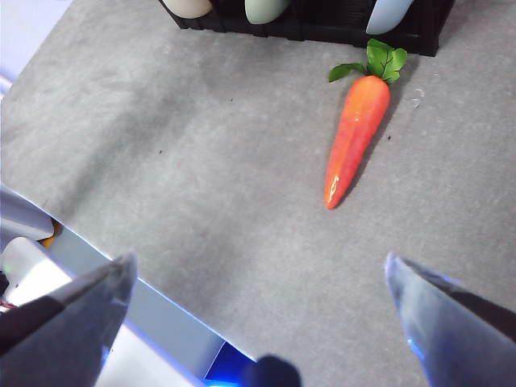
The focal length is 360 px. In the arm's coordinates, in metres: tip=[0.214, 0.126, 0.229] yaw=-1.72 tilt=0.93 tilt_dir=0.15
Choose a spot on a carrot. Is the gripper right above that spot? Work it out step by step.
Carrot: pixel (355, 137)
Where the gripper would land: (353, 337)
Offset right in the image ≈ 0.026 m
Offset up in the image ≈ 0.181 m
Image right, in the arm's axes = (cos(yaw), sin(yaw)) = (cos(-1.72), sin(-1.72)) = (-0.149, -0.989)
Image up, in the arm's axes = (-sin(yaw), cos(yaw)) = (0.989, -0.149)
Move = offset right × image right + offset up × image up = 0.026 × (-0.149, -0.989) + 0.181 × (0.989, -0.149) = (0.175, -0.053) m
New position = tip + move = (0.214, 0.126) + (0.175, -0.053) = (0.389, 0.073) m
Length of the move = √(0.175² + (-0.053)²) = 0.183 m
Lined up (within 0.02 m)? 0.183 ≥ 0.02, so no
